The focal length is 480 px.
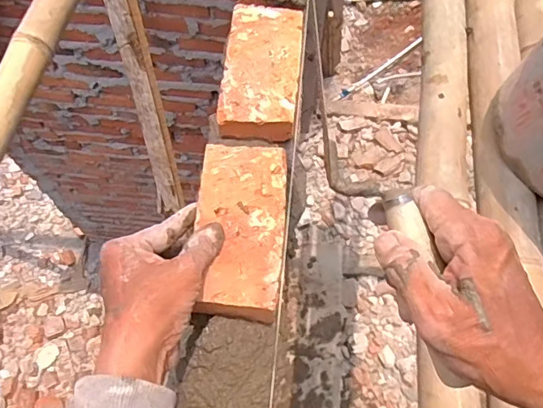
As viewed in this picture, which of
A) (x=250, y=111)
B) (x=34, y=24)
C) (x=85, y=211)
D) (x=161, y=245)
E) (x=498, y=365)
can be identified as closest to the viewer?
(x=498, y=365)

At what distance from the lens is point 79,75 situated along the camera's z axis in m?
1.542

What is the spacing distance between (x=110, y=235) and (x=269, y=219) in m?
2.597

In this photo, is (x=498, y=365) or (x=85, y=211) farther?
(x=85, y=211)

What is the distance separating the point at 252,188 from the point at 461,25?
455 millimetres

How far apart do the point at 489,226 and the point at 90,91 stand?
1564 millimetres

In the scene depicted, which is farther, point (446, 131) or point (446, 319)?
point (446, 131)

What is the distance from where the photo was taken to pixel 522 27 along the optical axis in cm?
71.2

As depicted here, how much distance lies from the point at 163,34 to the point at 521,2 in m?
0.906

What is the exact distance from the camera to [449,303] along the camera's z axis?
0.817 ft

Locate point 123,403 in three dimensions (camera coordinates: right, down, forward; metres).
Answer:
(-0.090, 0.121, 0.296)

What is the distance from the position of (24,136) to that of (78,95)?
47.5 cm

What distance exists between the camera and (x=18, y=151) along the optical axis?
2.044 metres

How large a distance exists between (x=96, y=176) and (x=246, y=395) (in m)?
2.033

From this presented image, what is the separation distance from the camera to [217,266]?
1.324 ft

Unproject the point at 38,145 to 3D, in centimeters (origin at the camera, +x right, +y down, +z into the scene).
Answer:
(-96.6, -24.4, 201.1)

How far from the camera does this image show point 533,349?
247 mm

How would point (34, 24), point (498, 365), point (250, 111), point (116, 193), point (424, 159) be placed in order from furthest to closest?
point (116, 193) → point (34, 24) → point (424, 159) → point (250, 111) → point (498, 365)

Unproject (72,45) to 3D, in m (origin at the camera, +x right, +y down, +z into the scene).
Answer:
(-0.581, -0.461, 1.416)

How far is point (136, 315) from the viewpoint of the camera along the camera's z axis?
325mm

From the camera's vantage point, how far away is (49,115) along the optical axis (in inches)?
69.21

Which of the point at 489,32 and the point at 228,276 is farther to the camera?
the point at 489,32

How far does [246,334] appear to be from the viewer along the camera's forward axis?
1.353 feet
